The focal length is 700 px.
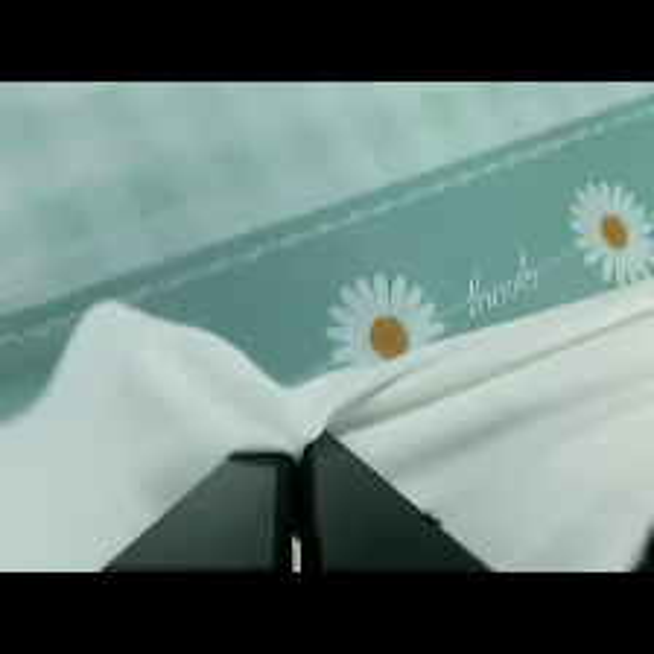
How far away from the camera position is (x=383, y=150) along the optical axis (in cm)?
64.1

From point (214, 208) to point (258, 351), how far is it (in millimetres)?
122

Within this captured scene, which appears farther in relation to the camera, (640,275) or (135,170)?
(640,275)

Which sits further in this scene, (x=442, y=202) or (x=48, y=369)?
(x=442, y=202)

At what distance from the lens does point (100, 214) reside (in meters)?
0.529

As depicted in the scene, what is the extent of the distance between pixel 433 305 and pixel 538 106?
265mm

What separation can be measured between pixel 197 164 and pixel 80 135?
0.301ft

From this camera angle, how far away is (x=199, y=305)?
540mm

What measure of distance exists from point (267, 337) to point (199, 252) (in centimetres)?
8.5

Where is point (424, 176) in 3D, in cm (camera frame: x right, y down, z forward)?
(11.2, -15.0, 65.1)

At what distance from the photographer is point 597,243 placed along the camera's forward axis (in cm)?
71.3

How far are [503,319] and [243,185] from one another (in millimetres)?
267

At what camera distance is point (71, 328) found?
50.0 cm

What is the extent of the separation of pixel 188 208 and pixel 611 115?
490 millimetres

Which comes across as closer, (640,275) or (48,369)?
(48,369)

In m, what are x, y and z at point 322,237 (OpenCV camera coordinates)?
(0.015, -0.085, 0.596)

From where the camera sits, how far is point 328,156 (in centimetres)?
61.8

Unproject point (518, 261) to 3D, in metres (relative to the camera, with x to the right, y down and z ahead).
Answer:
(0.204, -0.074, 0.670)

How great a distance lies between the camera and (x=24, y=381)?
0.478m

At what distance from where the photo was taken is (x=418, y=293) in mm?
619

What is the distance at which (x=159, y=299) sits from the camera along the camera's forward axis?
0.529 meters
